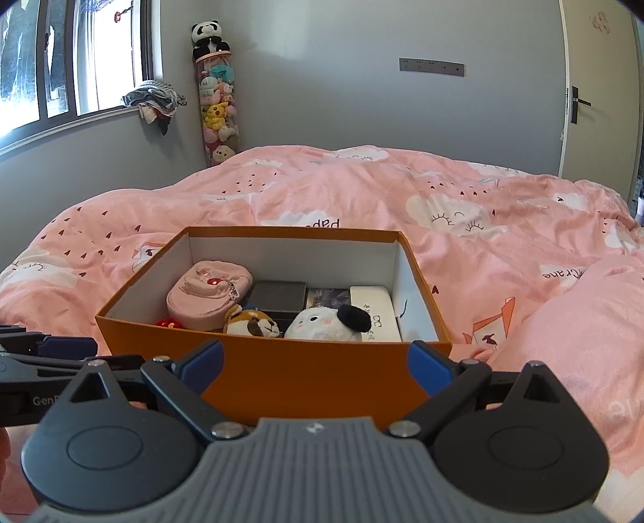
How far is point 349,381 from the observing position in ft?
0.682

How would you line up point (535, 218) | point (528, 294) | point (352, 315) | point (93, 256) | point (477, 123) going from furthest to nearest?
1. point (477, 123)
2. point (535, 218)
3. point (93, 256)
4. point (528, 294)
5. point (352, 315)

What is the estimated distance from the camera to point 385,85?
67.51 inches

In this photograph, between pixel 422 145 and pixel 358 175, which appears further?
pixel 422 145

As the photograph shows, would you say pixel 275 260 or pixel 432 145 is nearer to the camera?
pixel 275 260

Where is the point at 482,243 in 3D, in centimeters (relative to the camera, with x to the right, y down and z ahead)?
(31.2, -5.0, 51.0)

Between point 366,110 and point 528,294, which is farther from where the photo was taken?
point 366,110

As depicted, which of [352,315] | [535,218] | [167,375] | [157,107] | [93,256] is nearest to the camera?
[167,375]

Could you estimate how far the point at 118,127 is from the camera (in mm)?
1311

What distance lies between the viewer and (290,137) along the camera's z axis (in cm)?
210.4

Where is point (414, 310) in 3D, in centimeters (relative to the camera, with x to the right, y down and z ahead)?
(10.4, 4.4, 31.0)

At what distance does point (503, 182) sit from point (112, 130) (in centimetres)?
188.6

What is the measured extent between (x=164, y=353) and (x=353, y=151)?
1.127m

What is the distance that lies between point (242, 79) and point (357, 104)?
0.916 meters

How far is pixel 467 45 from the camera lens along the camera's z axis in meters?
1.380

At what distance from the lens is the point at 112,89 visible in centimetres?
134.3

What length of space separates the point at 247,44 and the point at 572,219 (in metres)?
2.319

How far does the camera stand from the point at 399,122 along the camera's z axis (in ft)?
5.962

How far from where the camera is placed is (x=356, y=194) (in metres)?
0.582

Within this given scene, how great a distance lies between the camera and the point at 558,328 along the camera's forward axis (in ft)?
0.702

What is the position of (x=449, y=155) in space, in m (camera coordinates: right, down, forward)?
(0.898, -0.780, 1.813)

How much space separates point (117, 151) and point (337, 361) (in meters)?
1.789

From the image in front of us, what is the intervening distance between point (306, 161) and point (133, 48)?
1.692 m
